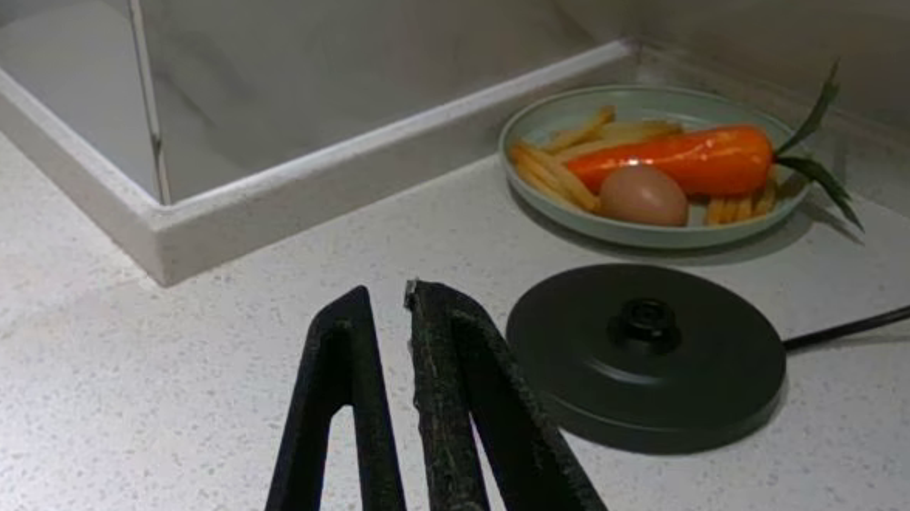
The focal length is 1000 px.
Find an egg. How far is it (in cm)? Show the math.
Pixel: (639, 191)
Endpoints: (599, 195), (686, 195)
Span in the image = 686 - 599 = 87 px
Actual span ~ 4.9 cm
Depth = focal length * actual span / span in the image = 1000 * 4.9 / 87 = 56.3 cm
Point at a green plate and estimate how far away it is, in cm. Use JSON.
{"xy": [639, 102], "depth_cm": 71.0}
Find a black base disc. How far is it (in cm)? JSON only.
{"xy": [653, 358], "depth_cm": 49.0}
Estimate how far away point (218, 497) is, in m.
0.457
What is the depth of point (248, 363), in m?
0.531
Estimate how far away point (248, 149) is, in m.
0.596
